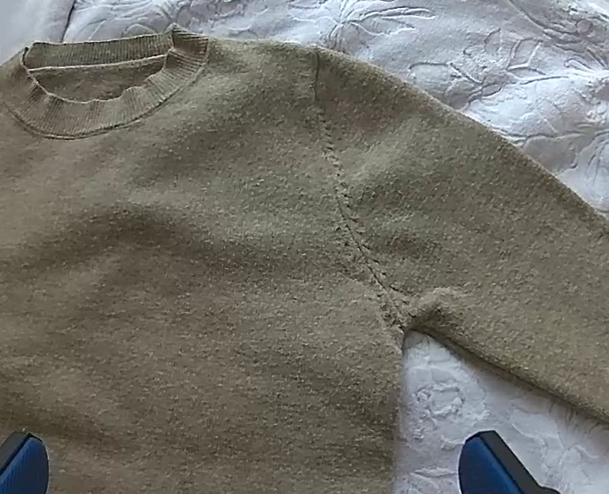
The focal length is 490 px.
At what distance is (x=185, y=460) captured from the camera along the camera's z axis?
0.251 meters

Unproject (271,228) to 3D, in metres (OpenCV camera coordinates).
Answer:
(-0.020, -0.011, 0.298)

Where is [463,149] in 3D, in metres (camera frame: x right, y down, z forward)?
(0.105, -0.065, 0.308)

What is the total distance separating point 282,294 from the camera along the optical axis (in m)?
0.285

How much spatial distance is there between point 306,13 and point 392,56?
7.4cm

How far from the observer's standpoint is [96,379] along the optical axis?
265 millimetres

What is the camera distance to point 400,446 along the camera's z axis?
0.846 ft

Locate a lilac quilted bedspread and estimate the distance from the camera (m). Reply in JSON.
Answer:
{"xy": [502, 19], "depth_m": 0.340}

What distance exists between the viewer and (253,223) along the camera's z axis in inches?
11.78

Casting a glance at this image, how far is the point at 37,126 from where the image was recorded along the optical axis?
32.2 cm

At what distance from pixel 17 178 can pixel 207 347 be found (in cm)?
19.0

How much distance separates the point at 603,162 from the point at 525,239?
0.102 meters

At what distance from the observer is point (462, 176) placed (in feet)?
1.000

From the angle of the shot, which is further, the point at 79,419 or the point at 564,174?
the point at 564,174

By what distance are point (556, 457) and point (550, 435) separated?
1.5 centimetres

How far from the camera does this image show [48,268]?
0.938 feet

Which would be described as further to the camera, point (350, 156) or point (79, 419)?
point (350, 156)

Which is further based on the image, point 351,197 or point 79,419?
point 351,197
